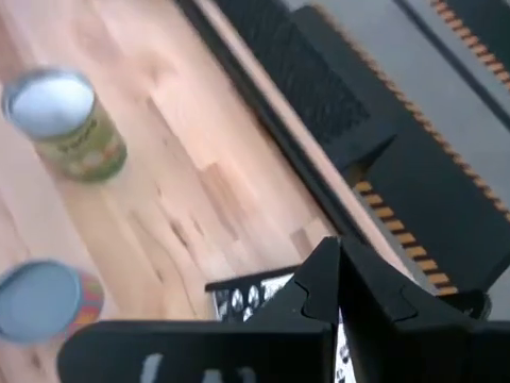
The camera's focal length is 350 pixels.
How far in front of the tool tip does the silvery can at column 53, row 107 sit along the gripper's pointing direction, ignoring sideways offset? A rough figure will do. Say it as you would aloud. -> eight inches
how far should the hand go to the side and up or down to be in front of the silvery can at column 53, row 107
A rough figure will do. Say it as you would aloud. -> left by nine inches and up by one inch
